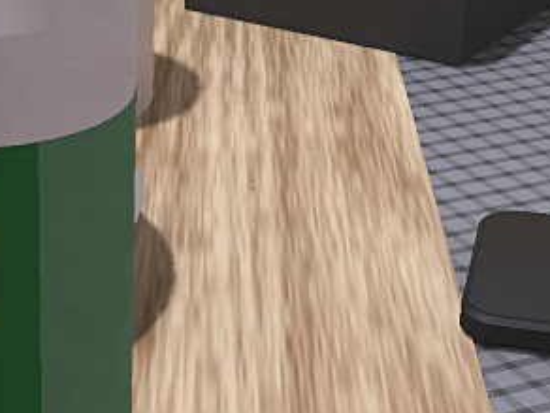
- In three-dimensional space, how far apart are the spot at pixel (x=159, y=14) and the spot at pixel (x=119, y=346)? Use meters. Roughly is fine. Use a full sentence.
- The segment joining the spot at pixel (x=159, y=14) and the spot at pixel (x=119, y=346) has a length of 0.40 m.
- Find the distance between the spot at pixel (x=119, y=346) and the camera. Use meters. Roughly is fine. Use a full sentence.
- As far as I can tell, the spot at pixel (x=119, y=346) is 0.32 m from the camera.
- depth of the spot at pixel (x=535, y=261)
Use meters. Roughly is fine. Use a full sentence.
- The spot at pixel (x=535, y=261) has a depth from the camera of 0.49 m.
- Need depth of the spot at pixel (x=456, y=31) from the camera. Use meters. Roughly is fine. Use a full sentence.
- The camera is separated from the spot at pixel (x=456, y=31) by 0.65 m.
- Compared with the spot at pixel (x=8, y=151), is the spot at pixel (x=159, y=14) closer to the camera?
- No
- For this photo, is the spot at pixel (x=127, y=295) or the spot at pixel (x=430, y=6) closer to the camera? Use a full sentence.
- Checking the spot at pixel (x=127, y=295) against the spot at pixel (x=430, y=6), the one with less depth is the spot at pixel (x=127, y=295).
